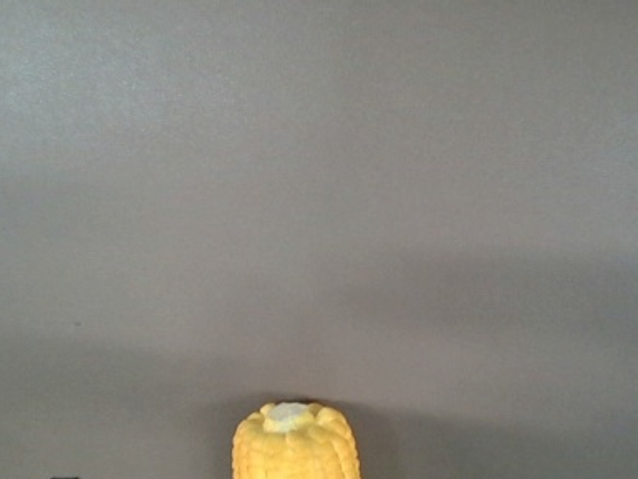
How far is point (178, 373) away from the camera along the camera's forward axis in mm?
282

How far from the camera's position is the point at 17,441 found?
0.290m

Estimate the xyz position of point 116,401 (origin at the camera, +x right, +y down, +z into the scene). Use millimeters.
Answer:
(-91, 73, 285)

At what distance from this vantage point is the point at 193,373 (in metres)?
0.282

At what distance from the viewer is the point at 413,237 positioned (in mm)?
270

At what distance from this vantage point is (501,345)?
27.2 centimetres

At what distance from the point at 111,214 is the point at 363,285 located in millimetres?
113

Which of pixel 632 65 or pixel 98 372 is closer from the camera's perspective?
pixel 632 65

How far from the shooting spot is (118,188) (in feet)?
0.904

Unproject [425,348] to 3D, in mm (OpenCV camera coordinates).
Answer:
(46, 47, 274)

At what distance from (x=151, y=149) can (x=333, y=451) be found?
14.5 centimetres

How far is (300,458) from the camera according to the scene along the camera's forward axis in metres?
0.240

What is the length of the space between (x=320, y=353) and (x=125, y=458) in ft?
0.337

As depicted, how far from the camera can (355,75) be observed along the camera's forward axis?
0.265 m

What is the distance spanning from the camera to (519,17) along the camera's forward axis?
25.8 centimetres

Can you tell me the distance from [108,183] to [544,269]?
18.8 centimetres

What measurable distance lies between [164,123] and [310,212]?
7.2 cm

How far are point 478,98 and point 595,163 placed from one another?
55 mm

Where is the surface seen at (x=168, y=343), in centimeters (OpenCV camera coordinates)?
(-6.6, 4.6, 28.1)

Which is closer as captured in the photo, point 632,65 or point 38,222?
point 632,65
